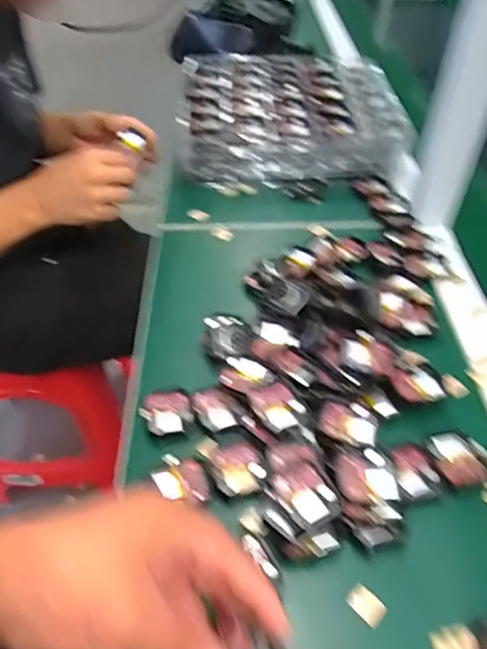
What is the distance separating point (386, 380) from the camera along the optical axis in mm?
411

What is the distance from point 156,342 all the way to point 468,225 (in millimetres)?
557

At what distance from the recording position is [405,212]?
0.605 metres

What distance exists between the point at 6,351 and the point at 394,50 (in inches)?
82.45

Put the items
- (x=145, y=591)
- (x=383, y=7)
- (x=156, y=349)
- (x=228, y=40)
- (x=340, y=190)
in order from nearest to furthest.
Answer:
1. (x=145, y=591)
2. (x=156, y=349)
3. (x=340, y=190)
4. (x=228, y=40)
5. (x=383, y=7)

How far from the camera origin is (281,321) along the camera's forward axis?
0.479 meters

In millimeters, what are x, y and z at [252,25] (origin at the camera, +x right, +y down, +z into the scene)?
(17, -545, 923)

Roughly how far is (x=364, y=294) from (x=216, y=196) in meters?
0.292

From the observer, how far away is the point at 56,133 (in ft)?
2.356

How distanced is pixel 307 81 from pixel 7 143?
1.428 feet

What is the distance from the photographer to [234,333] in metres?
0.459

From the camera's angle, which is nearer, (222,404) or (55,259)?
(222,404)

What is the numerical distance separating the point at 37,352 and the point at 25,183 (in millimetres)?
286

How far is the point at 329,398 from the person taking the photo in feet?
1.332

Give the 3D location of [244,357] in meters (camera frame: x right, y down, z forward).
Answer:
(0.001, 0.028, 0.434)

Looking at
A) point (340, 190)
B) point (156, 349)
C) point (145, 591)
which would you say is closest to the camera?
point (145, 591)

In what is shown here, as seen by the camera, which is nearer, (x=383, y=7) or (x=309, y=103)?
(x=309, y=103)

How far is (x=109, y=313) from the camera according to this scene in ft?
2.589

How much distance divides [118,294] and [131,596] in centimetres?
59.6

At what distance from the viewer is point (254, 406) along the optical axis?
1.272ft

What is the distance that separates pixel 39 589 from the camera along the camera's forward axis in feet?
0.724

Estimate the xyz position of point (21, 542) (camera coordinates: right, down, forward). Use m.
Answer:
(-0.104, 0.102, 0.238)

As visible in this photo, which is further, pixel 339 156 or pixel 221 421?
pixel 339 156
